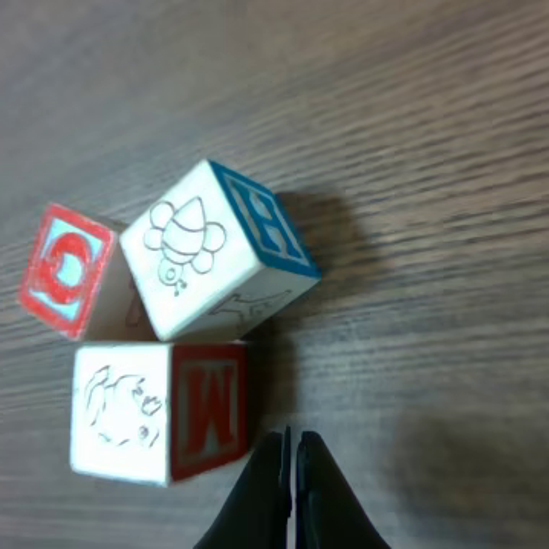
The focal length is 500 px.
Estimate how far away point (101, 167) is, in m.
0.172
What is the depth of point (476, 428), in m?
0.103
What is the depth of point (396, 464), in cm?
11.0
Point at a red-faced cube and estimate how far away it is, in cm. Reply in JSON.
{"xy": [77, 291], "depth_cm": 12.4}
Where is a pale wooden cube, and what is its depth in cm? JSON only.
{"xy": [220, 260], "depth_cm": 10.3}
